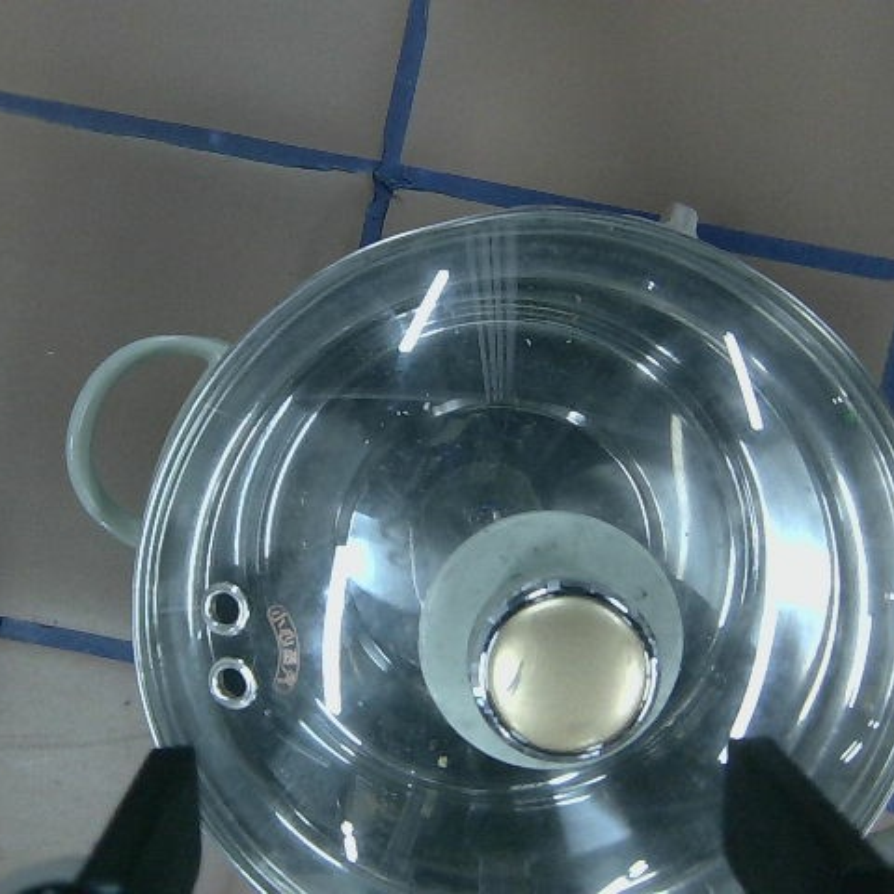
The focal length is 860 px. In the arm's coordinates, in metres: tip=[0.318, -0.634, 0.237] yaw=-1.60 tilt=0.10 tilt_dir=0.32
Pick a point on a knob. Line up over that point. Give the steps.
Knob: pixel (567, 665)
Spot straight below the gripper: (448, 677)
Offset right in the picture: about 0.028 m
Offset up in the picture: about 0.007 m
Picture right, in the arm's axes = (cos(yaw), sin(yaw)) = (cos(-1.60), sin(-1.60)) = (-0.029, -1.000)
Picture up, in the arm's axes = (-sin(yaw), cos(yaw)) = (1.000, -0.029)
Move = offset right * picture right + offset up * picture up = 0.028 * (-0.029, -1.000) + 0.007 * (1.000, -0.029) = (0.006, -0.028) m
Goal = tip + move = (0.318, -0.634) + (0.006, -0.028) = (0.324, -0.662) m
Length of the move = sqrt(0.006^2 + (-0.028)^2) = 0.029 m
Already lined up (within 0.02 m)? 0.029 >= 0.02, so no
